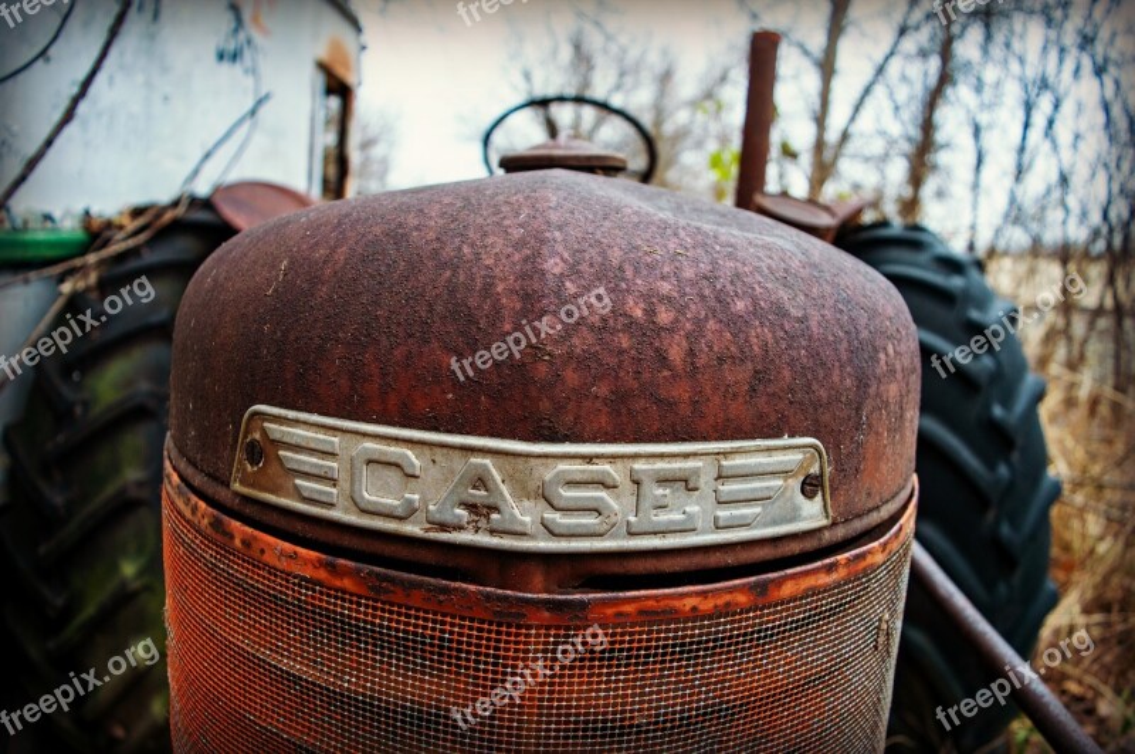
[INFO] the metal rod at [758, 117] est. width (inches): 2.6
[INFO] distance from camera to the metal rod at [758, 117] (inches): 98.4
